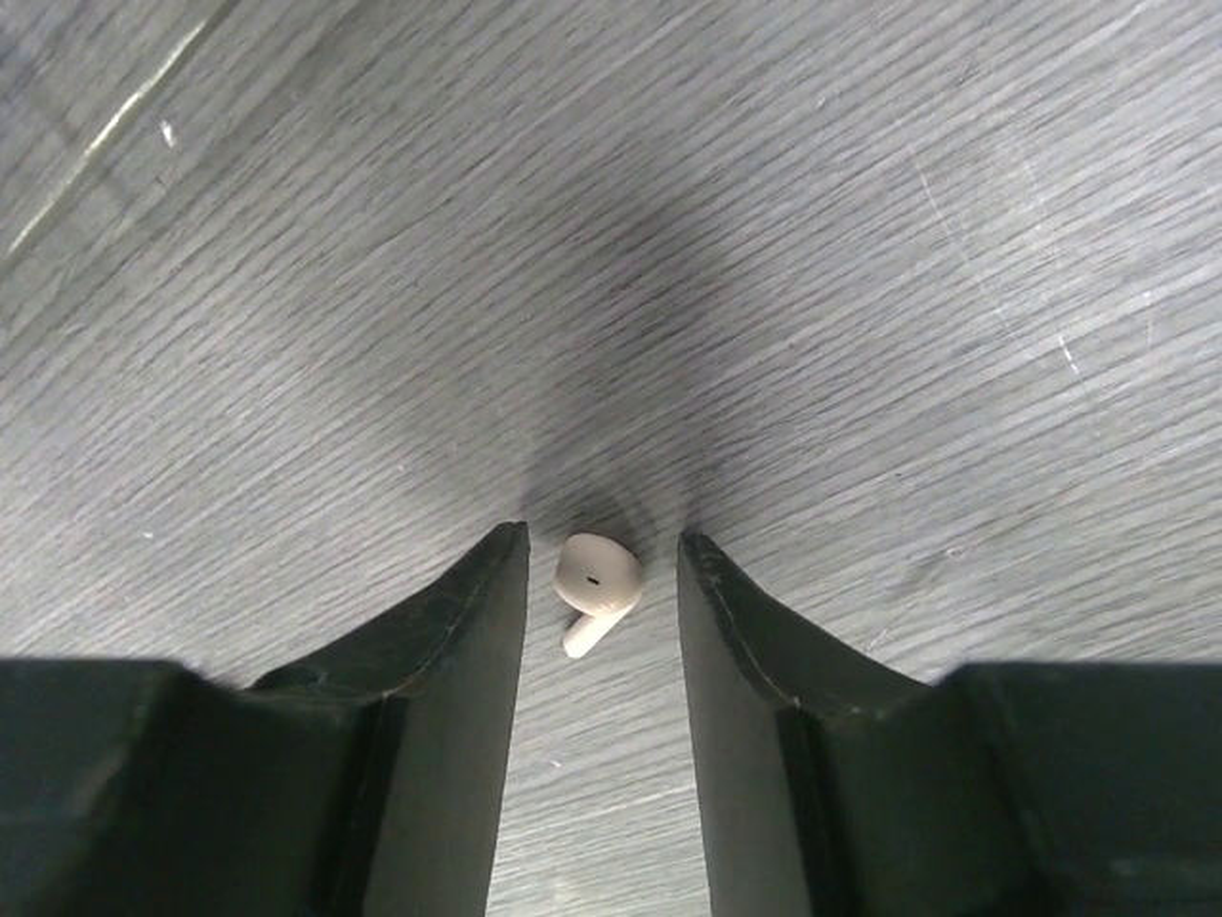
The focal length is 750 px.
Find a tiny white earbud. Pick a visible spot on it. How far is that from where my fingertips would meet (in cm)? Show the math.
Where the fingertips would meet: at (599, 548), depth ~ 14.9 cm
Tiny white earbud: at (600, 581), depth ~ 14.7 cm
Ahead = object depth - fingertip depth = 14.7 - 14.9 = -0.2 cm
Right of the fingertips ~ 0.0 cm
Down from the fingertips ~ 0.6 cm
Distance = sqrt(ahead**2 + right**2 + down**2) = sqrt((-0.2)**2 + 0.0**2 + 0.6**2) = 0.6 cm
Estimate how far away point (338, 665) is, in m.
0.077
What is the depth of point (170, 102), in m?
0.130
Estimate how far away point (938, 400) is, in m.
0.131
